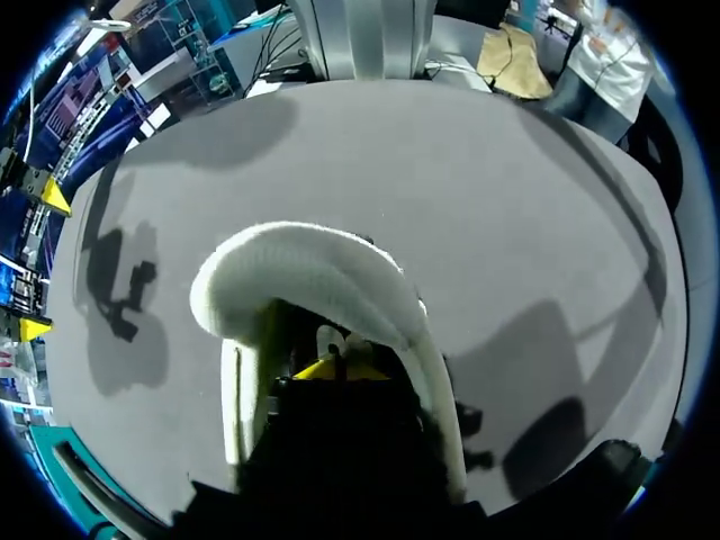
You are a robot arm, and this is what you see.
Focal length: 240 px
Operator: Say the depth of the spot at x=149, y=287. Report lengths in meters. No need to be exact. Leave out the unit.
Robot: 0.17
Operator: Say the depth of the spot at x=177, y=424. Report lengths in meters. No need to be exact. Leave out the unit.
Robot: 0.13
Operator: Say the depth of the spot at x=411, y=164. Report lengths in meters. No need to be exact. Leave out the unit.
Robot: 0.18
